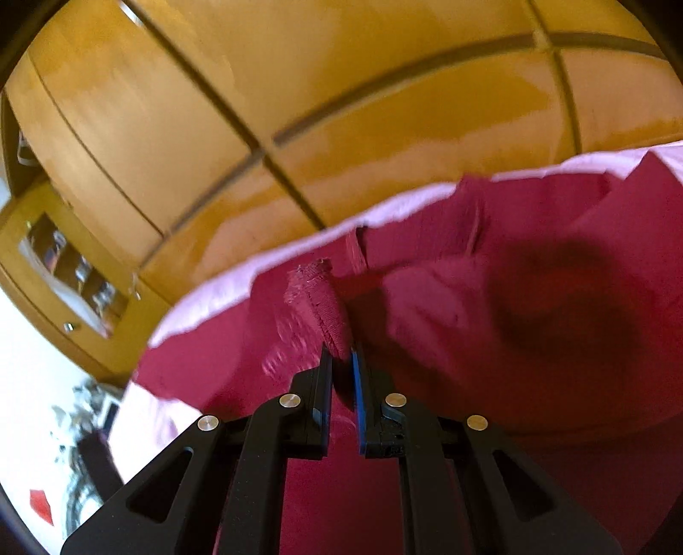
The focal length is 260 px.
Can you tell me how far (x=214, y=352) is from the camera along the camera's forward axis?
30.4 centimetres

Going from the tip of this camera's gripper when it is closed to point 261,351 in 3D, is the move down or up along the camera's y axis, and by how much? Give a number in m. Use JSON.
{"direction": "down", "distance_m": 0.033}

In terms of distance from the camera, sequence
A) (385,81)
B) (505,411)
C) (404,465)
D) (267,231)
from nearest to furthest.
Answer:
(404,465) < (505,411) < (385,81) < (267,231)

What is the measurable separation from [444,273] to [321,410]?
13.1 centimetres

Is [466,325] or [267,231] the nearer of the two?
[466,325]

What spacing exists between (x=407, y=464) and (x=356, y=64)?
0.32 m

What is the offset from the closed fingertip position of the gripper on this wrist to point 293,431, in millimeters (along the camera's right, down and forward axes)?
(-15, 7, -62)

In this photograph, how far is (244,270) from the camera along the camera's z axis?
1.403ft

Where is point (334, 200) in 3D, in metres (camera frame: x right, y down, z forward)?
(-0.012, -0.119, 0.371)

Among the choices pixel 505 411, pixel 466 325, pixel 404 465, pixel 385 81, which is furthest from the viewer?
pixel 385 81

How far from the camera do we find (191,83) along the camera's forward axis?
0.734 ft

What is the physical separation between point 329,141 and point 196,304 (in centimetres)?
40.1

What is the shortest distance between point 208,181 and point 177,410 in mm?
364

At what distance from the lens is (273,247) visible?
1.550 feet

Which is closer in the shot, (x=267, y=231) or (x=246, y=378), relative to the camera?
(x=246, y=378)

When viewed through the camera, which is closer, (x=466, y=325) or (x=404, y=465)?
(x=404, y=465)

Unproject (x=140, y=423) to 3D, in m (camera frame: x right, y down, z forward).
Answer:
(-0.411, 0.288, 0.358)

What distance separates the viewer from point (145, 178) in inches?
13.83

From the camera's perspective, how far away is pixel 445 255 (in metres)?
0.18

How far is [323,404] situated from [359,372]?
19 millimetres

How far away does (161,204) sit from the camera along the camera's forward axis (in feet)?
1.33

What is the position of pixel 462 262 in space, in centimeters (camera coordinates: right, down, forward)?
(8.3, -1.4, 16.9)

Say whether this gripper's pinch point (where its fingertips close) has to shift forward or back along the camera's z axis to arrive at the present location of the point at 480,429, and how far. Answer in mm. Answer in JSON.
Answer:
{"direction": "back", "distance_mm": 71}

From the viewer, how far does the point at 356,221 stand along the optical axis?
325mm

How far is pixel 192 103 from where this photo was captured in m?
0.25

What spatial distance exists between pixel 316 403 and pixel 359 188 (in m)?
0.32

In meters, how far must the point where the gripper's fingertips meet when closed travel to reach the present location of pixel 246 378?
0.16
